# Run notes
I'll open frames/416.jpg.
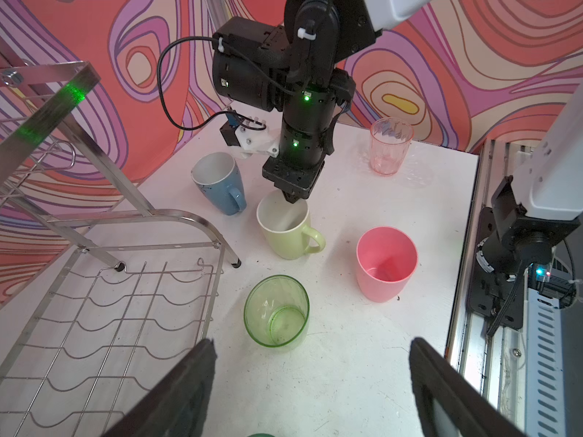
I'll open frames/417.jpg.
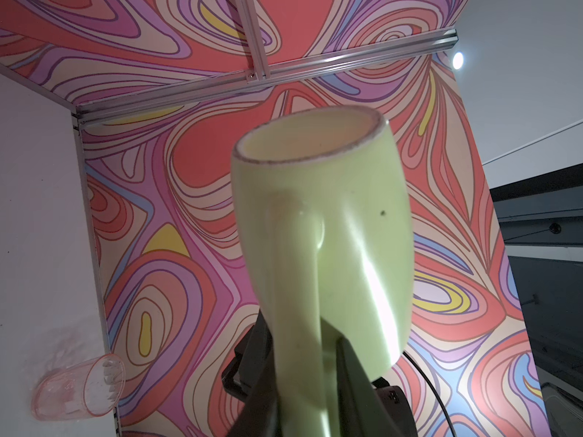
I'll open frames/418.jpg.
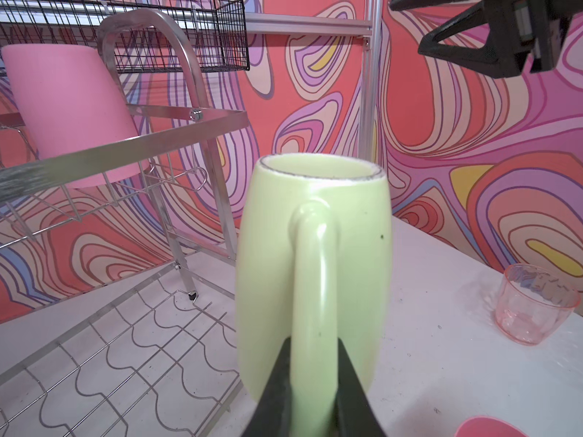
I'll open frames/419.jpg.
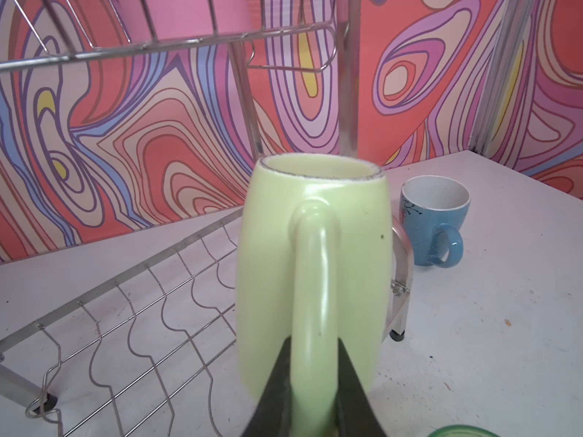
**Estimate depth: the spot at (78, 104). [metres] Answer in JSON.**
{"answer_m": 0.435}

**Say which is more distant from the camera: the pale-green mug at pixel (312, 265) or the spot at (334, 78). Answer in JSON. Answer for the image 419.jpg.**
{"answer": "spot at (334, 78)"}

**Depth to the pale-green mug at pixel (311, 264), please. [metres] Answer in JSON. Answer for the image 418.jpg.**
{"answer_m": 0.076}

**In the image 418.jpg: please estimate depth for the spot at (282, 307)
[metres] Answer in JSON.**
{"answer_m": 0.094}

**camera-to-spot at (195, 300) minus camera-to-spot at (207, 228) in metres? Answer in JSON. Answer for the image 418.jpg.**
{"answer_m": -0.169}

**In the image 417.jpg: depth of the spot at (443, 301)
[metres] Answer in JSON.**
{"answer_m": 0.556}

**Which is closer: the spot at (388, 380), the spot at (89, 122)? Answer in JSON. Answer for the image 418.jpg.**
{"answer": "spot at (89, 122)"}

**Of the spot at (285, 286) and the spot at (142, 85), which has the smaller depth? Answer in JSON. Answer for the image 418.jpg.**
{"answer": "spot at (285, 286)"}

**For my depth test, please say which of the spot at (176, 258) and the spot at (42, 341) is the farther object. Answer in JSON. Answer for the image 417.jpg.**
{"answer": "spot at (176, 258)"}

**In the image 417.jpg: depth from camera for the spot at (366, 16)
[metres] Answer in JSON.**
{"answer_m": 0.527}

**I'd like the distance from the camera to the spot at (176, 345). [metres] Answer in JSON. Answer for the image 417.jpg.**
{"answer_m": 0.605}

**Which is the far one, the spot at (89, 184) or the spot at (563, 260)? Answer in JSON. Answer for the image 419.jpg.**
{"answer": "spot at (89, 184)"}

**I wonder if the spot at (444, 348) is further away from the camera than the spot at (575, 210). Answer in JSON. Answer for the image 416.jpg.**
{"answer": true}

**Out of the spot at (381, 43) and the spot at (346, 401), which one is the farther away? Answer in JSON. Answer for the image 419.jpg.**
{"answer": "spot at (381, 43)"}

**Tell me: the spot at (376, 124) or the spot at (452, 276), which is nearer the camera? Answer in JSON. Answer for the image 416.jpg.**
{"answer": "spot at (452, 276)"}

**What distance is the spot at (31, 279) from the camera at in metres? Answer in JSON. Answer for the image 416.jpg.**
{"answer_m": 0.545}

